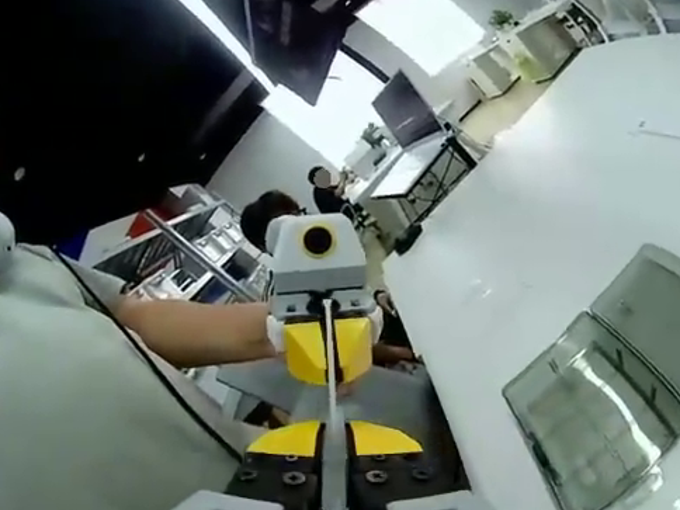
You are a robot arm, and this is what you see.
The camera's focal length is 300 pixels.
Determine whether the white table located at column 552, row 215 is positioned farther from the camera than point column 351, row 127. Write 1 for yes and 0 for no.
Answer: 0
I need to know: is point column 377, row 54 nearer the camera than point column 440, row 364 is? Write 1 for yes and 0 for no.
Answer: 0
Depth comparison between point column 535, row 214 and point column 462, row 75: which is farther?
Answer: point column 462, row 75
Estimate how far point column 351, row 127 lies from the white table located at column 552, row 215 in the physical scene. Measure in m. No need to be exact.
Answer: 4.0
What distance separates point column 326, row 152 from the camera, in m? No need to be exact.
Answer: 4.1
